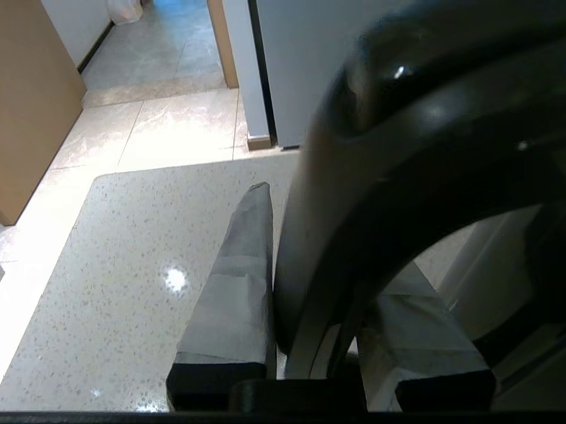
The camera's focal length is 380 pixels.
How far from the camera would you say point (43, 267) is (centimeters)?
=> It's roughly 155.3 centimeters from the lens.
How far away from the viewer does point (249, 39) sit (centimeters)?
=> It's about 130.4 centimeters away.
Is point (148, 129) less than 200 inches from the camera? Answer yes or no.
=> Yes
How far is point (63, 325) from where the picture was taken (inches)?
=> Depth: 12.5 inches.
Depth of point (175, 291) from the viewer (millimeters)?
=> Close to 327 millimeters.
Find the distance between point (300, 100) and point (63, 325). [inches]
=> Just about 52.1 inches.
